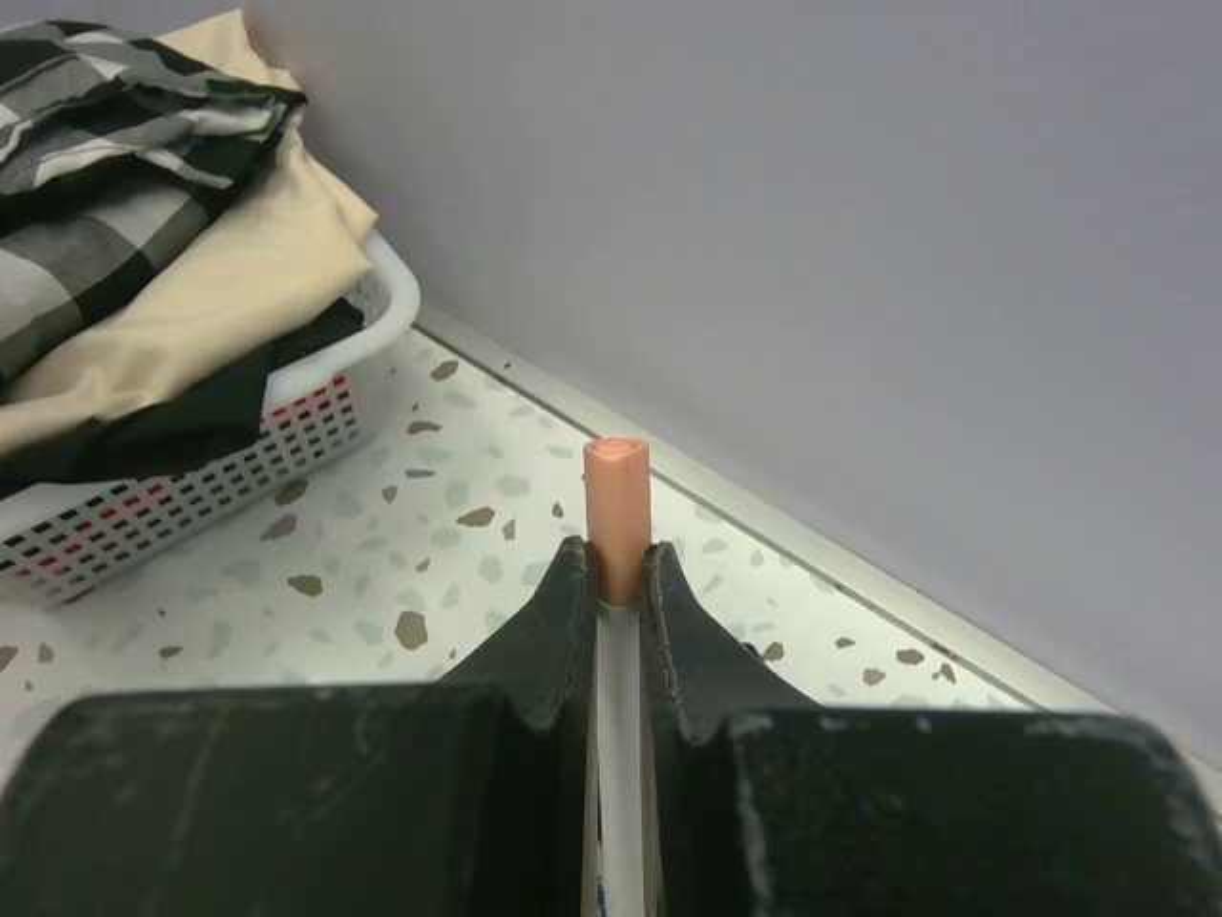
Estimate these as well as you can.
- How long do you think the short salmon-pink stub is?
- 3.0 centimeters
- open gripper how much for the short salmon-pink stub?
- 1.2 centimeters
- Find which of the organizer and the short salmon-pink stub lies farther from the camera.
- The organizer
